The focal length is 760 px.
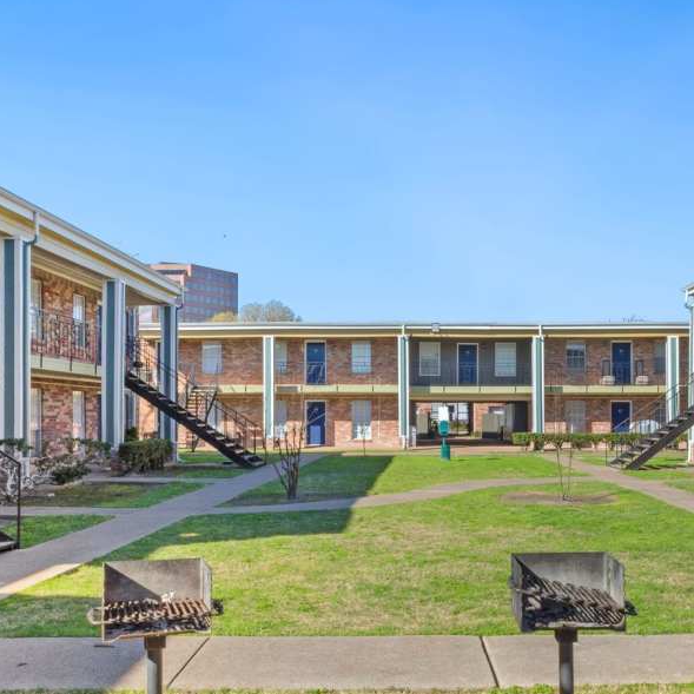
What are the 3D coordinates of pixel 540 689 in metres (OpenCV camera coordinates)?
(1.17, 2.09, 4.34)

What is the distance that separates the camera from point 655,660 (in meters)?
4.79

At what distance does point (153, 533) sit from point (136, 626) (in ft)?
26.5

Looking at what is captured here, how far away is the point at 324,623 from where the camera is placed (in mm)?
6047

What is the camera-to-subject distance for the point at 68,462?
17.6 m

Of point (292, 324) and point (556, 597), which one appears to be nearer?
point (556, 597)

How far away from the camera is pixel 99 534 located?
10988mm

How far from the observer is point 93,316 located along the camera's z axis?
84.2ft

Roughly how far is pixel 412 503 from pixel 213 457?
15.1 metres

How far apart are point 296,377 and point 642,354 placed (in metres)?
16.2

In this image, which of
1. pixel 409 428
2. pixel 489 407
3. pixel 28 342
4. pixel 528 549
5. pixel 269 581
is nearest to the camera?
pixel 269 581

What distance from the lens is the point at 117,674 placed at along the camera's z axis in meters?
4.94

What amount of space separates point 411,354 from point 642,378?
35.5 ft

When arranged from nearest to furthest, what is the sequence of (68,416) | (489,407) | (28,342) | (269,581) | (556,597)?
(556,597) < (269,581) < (28,342) < (68,416) < (489,407)

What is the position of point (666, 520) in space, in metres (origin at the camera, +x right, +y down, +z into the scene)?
(5.09, 2.76, 11.40)

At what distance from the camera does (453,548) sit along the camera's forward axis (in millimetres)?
9371

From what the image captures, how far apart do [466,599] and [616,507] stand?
7.44 meters

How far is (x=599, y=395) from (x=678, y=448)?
17.5 ft

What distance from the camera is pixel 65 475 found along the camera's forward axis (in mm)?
16664

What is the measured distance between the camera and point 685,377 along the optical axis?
33368mm

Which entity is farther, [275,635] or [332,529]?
[332,529]

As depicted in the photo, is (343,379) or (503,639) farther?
(343,379)

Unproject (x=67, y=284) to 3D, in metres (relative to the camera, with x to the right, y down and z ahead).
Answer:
(-8.03, -1.71, 23.53)
